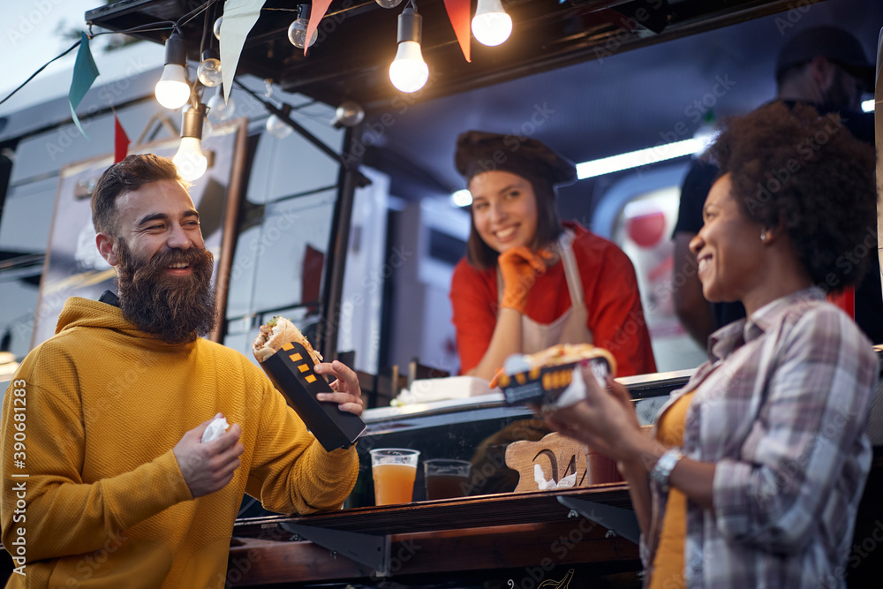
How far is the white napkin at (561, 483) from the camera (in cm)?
250.4
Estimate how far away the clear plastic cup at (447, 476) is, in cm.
273.8
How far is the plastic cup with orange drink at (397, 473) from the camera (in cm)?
270.7
